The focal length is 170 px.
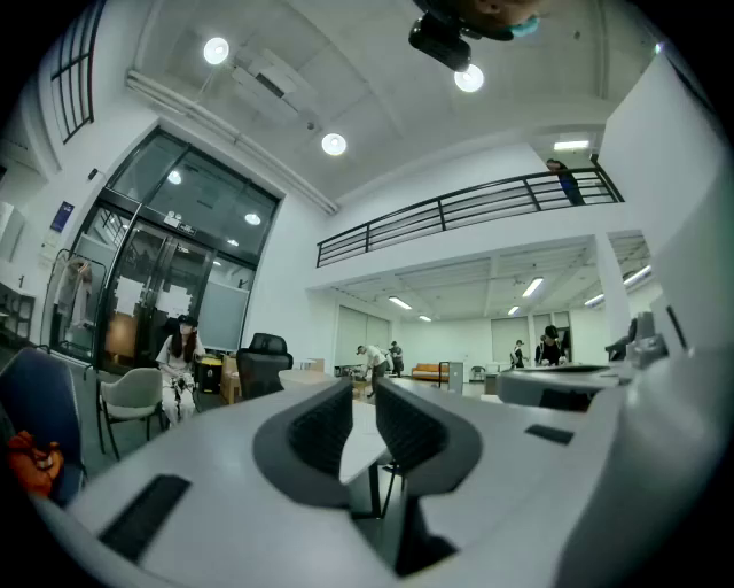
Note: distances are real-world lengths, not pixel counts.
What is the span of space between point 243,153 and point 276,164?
31.75 inches

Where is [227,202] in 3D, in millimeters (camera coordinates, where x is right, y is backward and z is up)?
(-2858, -2814, 1897)

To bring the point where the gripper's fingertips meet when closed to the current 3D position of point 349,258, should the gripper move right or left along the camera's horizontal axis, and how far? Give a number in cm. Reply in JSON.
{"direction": "left", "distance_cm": 30.7}

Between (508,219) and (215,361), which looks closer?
(508,219)

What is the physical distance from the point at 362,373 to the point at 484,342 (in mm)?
4429

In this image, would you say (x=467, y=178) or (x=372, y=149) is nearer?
(x=467, y=178)

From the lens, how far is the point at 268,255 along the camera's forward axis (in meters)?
3.255

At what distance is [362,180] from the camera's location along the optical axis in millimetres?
3880

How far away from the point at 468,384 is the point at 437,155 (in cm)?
658.4

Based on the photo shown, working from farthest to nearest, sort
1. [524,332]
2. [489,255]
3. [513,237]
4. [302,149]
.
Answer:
[524,332] → [302,149] → [489,255] → [513,237]

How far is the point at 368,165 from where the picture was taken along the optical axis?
3.607 metres

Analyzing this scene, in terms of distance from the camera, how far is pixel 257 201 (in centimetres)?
338.0

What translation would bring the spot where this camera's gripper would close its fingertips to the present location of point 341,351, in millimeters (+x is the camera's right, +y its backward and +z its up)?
(-653, -4481, -1553)

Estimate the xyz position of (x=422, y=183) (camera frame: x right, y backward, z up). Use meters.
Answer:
(1.173, -3.076, 2.240)

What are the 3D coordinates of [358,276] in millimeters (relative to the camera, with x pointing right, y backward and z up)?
(-113, -3049, 307)

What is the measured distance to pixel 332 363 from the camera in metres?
4.157

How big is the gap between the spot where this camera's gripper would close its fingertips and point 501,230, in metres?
2.648

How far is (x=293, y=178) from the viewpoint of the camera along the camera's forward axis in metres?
3.485

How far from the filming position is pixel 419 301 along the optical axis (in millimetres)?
4729

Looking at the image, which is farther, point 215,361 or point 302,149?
point 302,149

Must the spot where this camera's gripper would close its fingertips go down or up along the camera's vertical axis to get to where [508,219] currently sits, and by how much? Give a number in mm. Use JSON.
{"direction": "up", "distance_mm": 1031}

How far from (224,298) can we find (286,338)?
56.32 inches

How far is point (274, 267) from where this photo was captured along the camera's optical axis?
332.5 centimetres

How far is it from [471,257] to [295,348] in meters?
3.601

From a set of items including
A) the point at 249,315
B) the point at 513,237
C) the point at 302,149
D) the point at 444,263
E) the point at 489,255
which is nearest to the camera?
the point at 513,237

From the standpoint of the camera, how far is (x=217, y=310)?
256.4cm

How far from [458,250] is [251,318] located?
3.563 m
